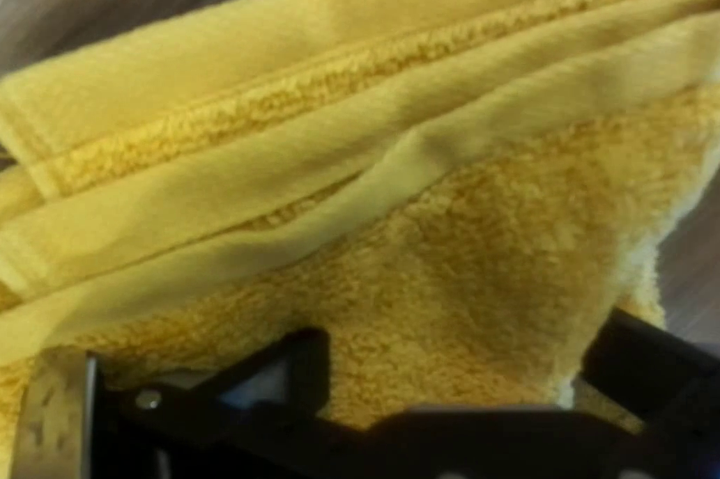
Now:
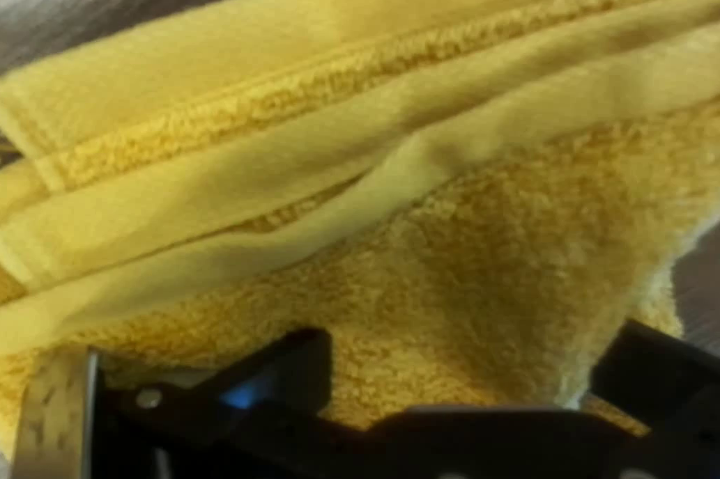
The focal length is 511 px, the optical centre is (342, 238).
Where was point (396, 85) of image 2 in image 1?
moved
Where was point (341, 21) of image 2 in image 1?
moved
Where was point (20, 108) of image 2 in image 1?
moved
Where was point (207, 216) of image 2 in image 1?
moved
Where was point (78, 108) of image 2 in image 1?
moved
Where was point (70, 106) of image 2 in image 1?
moved
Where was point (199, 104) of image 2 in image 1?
moved
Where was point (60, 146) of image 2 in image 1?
moved
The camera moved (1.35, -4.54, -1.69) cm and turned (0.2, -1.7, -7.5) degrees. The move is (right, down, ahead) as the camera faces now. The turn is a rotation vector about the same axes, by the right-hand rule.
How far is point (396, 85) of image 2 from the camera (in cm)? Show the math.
Match in image 1: it moved, so can't triangulate
Depth by eye: about 11.1 cm
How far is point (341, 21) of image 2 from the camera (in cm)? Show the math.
Match in image 1: it moved, so can't triangulate
Depth by eye: about 10.7 cm
